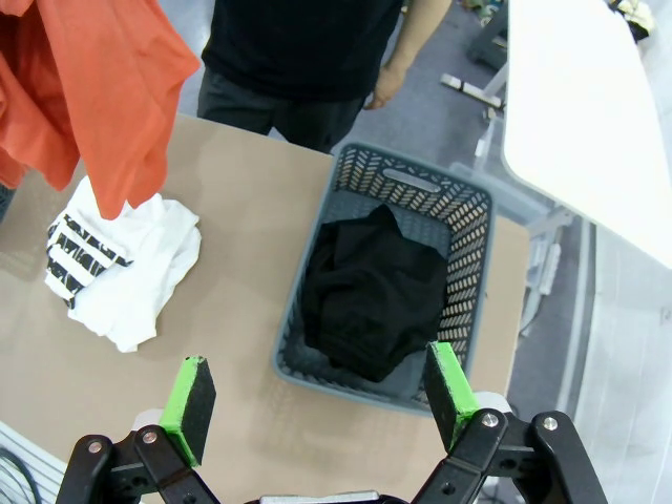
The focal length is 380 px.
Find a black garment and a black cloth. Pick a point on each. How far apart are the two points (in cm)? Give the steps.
Black garment: pixel (313, 125), depth ≈ 83.4 cm
Black cloth: pixel (374, 286), depth ≈ 40.4 cm
Difference across the image ≈ 34.9 cm
Depth difference = 83.4 - 40.4 = 43.0 cm
Total distance = √(difference across the image² + depth difference²) = √(34.9² + 43.0²) = 55.4 cm
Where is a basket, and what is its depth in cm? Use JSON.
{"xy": [442, 210], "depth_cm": 55.7}
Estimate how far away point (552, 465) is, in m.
0.075
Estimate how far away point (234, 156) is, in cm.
57.0
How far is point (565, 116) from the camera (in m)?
0.728
